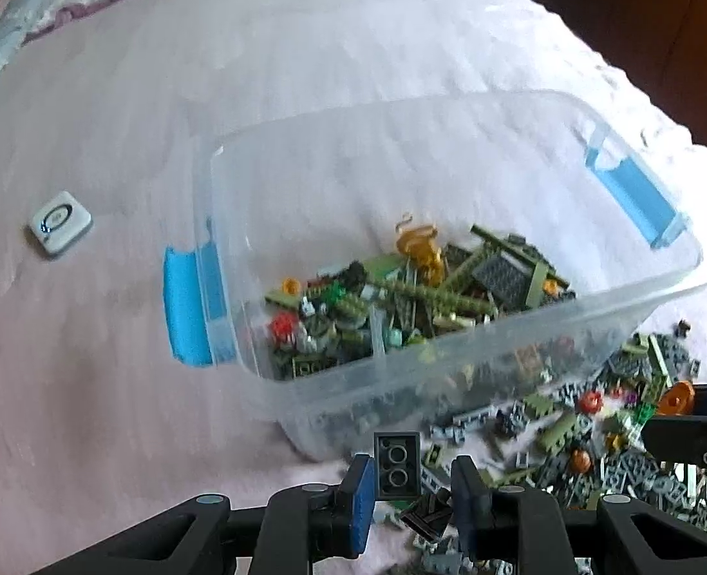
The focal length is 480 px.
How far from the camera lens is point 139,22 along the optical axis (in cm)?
87.4

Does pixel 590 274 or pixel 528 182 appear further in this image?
pixel 528 182

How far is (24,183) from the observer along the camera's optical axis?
1.784 ft

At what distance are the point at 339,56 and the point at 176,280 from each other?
530mm

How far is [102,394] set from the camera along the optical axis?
345mm

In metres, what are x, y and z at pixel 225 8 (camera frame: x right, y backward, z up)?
(-0.278, -0.849, 0.579)

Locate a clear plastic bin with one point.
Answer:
(541, 324)

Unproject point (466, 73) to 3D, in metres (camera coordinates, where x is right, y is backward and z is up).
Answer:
(0.150, -0.627, 0.309)

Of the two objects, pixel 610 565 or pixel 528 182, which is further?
pixel 528 182

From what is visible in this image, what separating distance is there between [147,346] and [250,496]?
6.09 inches

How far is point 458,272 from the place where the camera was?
1.249ft

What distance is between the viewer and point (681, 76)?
47.24 inches

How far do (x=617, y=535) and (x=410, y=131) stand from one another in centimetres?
30.5

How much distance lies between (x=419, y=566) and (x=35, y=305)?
1.385 feet

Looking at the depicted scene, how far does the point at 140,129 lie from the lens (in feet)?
1.895

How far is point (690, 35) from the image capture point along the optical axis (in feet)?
3.624

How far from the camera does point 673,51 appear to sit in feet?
3.926
